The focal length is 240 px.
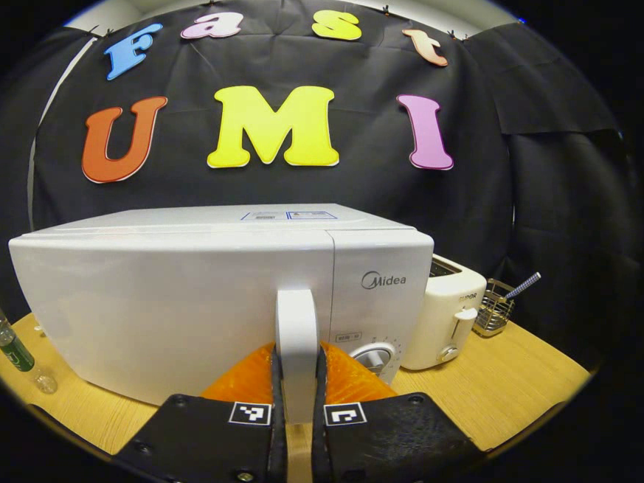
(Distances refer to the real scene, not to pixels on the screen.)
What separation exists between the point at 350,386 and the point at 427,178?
69.2 cm

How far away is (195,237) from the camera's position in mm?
118

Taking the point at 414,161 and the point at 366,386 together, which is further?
the point at 414,161

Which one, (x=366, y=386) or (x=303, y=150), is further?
(x=303, y=150)

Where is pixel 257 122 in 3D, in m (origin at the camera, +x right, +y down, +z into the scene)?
(-0.163, -0.354, 0.524)

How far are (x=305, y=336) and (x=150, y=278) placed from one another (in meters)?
0.097

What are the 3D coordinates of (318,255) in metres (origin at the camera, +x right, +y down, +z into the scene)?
(-0.002, 0.009, 0.128)

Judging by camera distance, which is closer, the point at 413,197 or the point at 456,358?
the point at 456,358

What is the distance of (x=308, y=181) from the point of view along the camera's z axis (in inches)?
22.77

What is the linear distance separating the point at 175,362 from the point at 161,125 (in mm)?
642

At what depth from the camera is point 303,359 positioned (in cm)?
10.9

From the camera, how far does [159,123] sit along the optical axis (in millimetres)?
444

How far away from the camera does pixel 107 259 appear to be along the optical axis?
10.0 cm

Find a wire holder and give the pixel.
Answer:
(493, 306)

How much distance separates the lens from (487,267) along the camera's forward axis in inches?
26.78

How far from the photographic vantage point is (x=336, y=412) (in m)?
0.066

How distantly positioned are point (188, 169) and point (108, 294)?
502mm

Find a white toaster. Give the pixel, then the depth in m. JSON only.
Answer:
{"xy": [449, 313], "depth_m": 0.238}

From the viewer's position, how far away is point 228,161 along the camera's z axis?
52.2 centimetres

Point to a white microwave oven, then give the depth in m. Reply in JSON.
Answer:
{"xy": [172, 295], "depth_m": 0.115}
